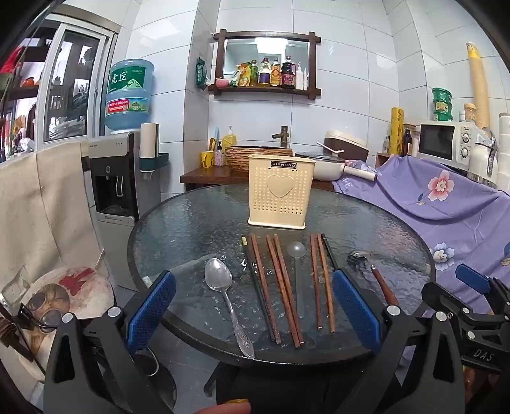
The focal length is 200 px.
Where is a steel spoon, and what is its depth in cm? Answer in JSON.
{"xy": [223, 290], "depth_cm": 24.6}
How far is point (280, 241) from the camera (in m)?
0.39
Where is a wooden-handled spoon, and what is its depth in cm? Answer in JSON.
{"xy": [376, 274], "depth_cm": 26.0}
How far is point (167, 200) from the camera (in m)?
0.59
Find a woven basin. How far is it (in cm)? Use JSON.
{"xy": [237, 159], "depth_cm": 97.7}
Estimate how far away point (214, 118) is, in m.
1.27
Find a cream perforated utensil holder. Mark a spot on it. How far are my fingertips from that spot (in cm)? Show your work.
Where the fingertips would meet: pixel (254, 265), depth ≈ 13.1 cm
Cream perforated utensil holder: pixel (281, 191), depth ≈ 41.3 cm
Forward = object depth - fingertip depth = 41.3 - 13.1 = 28.2 cm
Right of the fingertips ≈ 5.7 cm
Down from the fingertips ≈ -8.3 cm
Straight-line distance = √(forward² + right² + down²) = √(28.2² + 5.7² + (-8.3)²) = 29.9 cm
